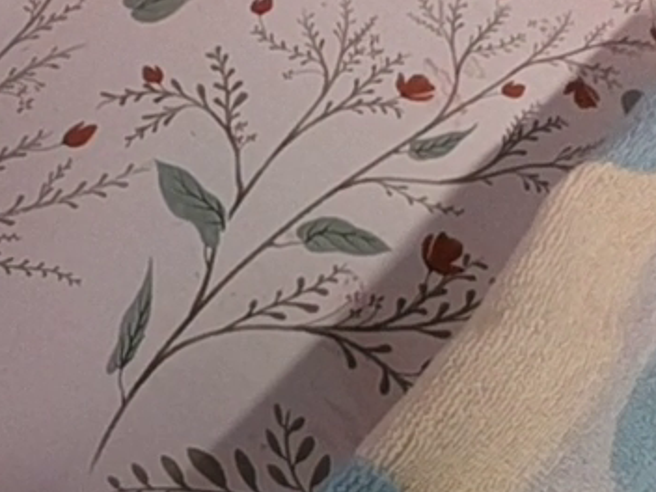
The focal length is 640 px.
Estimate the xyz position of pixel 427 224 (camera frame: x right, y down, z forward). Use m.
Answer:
(0.026, -0.006, 0.165)

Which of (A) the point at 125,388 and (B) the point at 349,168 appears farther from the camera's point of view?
(B) the point at 349,168

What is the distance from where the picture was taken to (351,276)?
0.515 ft

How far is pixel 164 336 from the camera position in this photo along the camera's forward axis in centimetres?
14.7

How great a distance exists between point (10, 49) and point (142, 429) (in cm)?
12.6

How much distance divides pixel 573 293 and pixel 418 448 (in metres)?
0.048

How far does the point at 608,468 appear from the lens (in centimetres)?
12.0

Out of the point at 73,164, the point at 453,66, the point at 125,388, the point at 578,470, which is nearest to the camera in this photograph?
the point at 578,470

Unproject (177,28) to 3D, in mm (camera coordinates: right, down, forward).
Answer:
(-46, -67, 184)

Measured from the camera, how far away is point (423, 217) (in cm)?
16.5

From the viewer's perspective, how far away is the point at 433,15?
0.195 meters

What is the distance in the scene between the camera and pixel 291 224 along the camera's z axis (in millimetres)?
161

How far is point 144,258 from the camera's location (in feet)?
0.506

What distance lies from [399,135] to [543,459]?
0.317 feet

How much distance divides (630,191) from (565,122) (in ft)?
0.166

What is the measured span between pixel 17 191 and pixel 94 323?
4.5 cm

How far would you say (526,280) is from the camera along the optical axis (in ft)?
0.414

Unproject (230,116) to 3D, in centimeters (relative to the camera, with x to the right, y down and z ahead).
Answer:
(-2.7, -3.6, 17.3)

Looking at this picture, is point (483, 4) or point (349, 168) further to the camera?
point (483, 4)

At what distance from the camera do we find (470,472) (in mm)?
112

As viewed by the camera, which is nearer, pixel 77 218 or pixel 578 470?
pixel 578 470

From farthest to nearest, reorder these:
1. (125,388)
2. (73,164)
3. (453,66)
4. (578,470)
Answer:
(453,66), (73,164), (125,388), (578,470)

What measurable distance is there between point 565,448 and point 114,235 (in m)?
0.118
